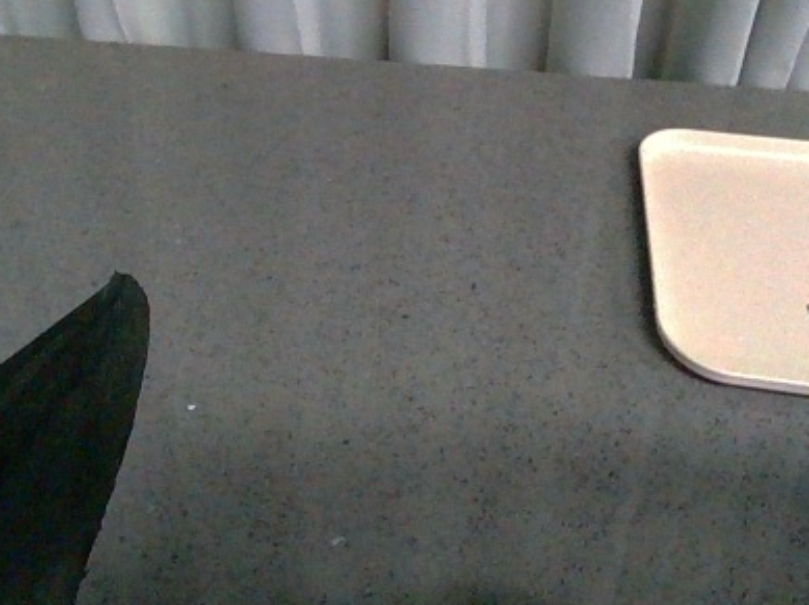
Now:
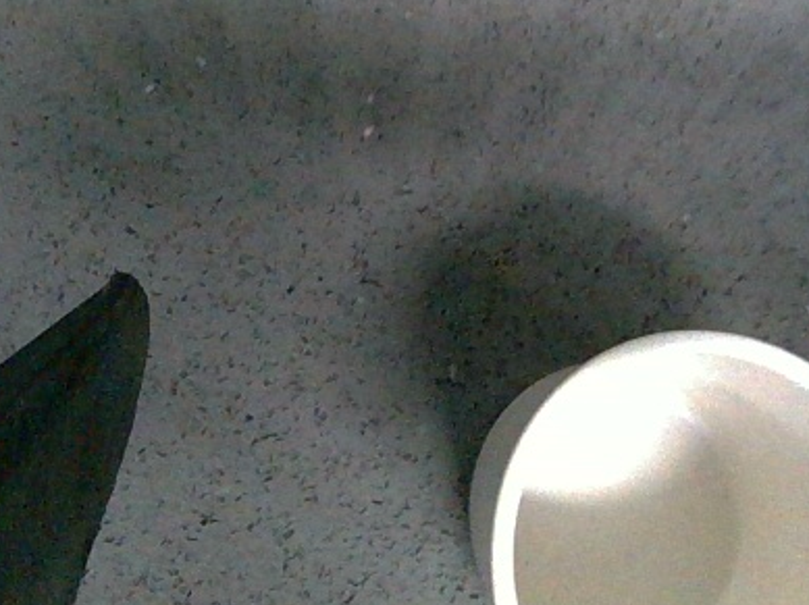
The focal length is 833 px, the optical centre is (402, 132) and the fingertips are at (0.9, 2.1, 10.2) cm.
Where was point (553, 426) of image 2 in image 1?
out of view
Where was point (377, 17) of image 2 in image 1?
[345, 447]
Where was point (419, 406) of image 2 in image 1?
out of view
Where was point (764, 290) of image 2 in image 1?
out of view
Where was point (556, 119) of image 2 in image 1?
[496, 526]
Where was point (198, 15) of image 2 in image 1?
[198, 448]
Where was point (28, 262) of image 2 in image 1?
out of view
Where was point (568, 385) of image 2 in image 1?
out of view
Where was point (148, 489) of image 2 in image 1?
out of view
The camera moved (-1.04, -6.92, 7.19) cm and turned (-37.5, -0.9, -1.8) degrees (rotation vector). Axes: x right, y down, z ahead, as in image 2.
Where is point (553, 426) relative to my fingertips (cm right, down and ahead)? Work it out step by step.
Same point in image 1: out of view, so can't triangulate
Estimated depth ≈ 16.9 cm
Right of the camera = (x - centre x) * depth / focal length = (553 - 402) * 16.9 / 833 = 3.1 cm
Down from the camera = (y - centre y) * depth / focal length = (426 - 132) * 16.9 / 833 = 6.0 cm
Offset = (right, down, depth) - fingertips = (3.1, 6.0, 16.9) - (0.9, 2.1, 10.2) = (2.2, 3.9, 6.7) cm
Between the fingers? no
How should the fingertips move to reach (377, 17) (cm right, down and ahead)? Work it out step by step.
Same point in image 1: (345, 447)
Lens distortion: small
Corrected for the turn = (345, 447) rotated by (37.5, 0.9, 1.8) degrees = (359, -121)
Disparity in y = -121 - 17 = -138 px
Pixels from centre = -121 - 132 = -253 px
Depth = (focal length * move down - pixels from centre * move ahead) / disparity = (833 * (-6.92) - (-253) * 7.19) / (-138) = (-5764.36 - (-1819.07)) / (-138) = -3945.29 / (-138) = 28.6 cm
Right of the camera = (x - centre x) * depth / focal length = (377 - 402) * 28.6 / 833 = -0.9 cm
Down from the camera = (y - centre y) * depth / focal length = (17 - 132) * 28.6 / 833 = -3.9 cm
Offset = (right, down, depth) - fingertips = (-0.9, -3.9, 28.6) - (0.9, 2.1, 10.2) = (-1.8, -6.0, 18.4) cm
Between the fingers? no
